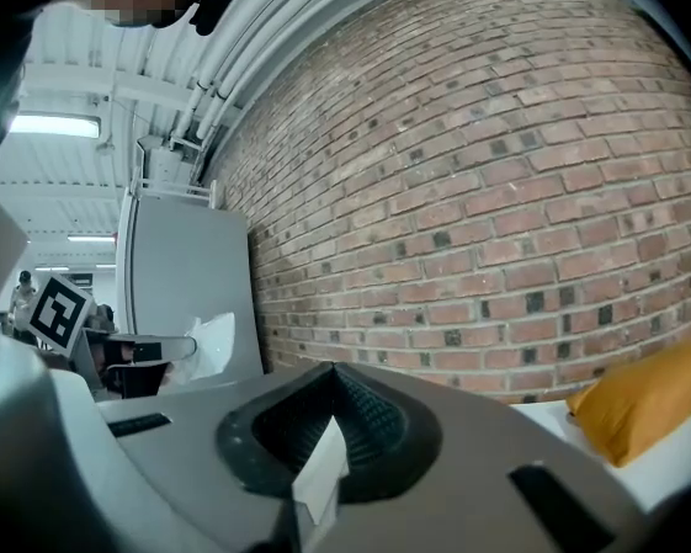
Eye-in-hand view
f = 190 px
[request] which is deeper the spot at <314, 112> or the spot at <469, 249>
Options: the spot at <314, 112> | the spot at <469, 249>
[reply] the spot at <314, 112>
[request] Depth of the spot at <382, 294> from the viewer?
Options: 337 mm | 220 mm | 516 mm | 143 mm
[reply] 516 mm
[request] Find the distance between the spot at <387, 271> and the camera.
Options: 757 mm | 505 mm
[reply] 505 mm
